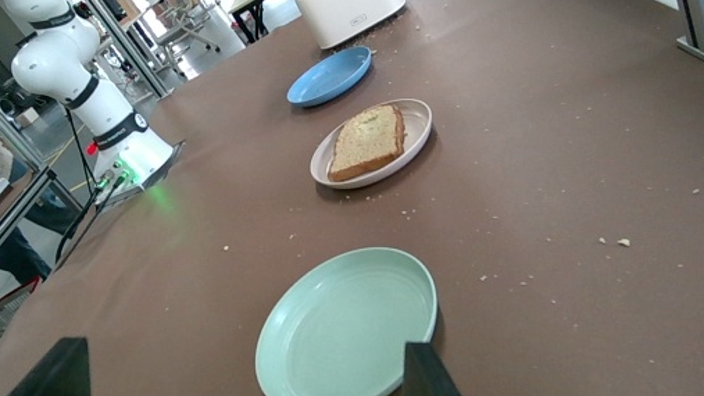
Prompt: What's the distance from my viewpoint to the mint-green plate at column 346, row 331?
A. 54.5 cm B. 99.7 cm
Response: A

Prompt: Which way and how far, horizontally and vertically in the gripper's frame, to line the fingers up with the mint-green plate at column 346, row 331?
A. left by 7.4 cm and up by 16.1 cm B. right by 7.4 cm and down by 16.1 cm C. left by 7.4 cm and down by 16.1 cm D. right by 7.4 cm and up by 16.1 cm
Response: B

